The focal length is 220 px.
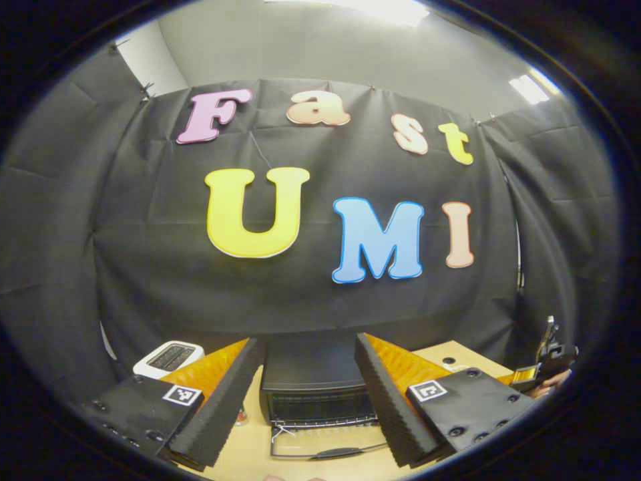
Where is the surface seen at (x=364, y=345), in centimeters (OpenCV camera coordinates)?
(3.2, 8.2, 13.1)

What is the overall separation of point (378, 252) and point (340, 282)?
0.174 meters

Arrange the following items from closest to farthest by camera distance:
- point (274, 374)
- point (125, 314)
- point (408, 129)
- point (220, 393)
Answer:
point (220, 393) < point (274, 374) < point (125, 314) < point (408, 129)

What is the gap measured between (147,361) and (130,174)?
2.535 ft

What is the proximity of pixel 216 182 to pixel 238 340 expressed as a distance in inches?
24.39

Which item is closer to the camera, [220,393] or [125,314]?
[220,393]

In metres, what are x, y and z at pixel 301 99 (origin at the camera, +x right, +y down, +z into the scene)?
(-0.063, -0.684, 0.724)

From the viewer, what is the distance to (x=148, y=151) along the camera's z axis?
58.7 cm

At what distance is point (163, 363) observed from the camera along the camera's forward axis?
327mm

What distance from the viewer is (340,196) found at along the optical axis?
719 millimetres

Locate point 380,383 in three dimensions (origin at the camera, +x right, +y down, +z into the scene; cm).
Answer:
(3.2, 8.0, 8.1)

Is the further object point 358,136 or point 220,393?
point 358,136

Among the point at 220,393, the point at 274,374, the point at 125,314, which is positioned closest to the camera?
the point at 220,393

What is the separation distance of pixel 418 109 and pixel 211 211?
44.81 inches

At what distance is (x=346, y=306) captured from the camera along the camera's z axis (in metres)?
0.689

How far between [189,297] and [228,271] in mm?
178

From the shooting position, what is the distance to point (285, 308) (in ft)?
2.136

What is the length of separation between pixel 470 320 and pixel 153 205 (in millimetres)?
1476

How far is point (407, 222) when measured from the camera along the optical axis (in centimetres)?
74.2

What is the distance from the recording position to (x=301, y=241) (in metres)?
0.673

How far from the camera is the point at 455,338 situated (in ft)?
2.533

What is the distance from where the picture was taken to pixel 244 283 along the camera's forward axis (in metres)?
0.629
